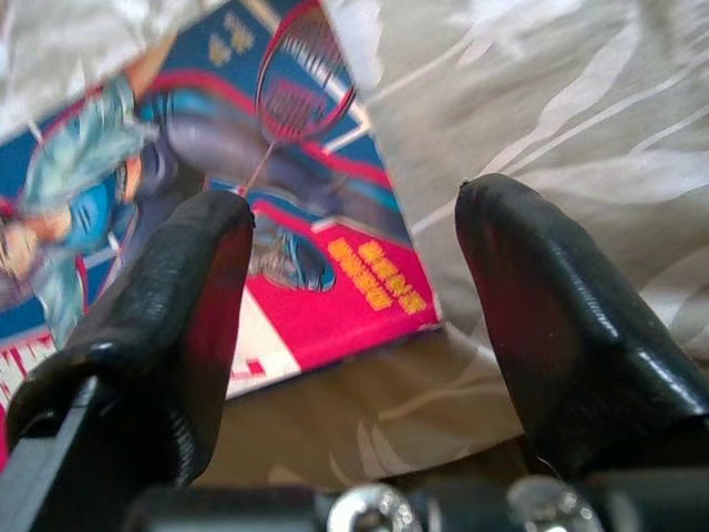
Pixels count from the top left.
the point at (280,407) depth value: 16.5 cm
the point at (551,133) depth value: 15.4 cm
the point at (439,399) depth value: 16.0 cm
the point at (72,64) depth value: 22.3 cm
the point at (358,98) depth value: 16.0 cm
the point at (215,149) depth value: 17.2 cm
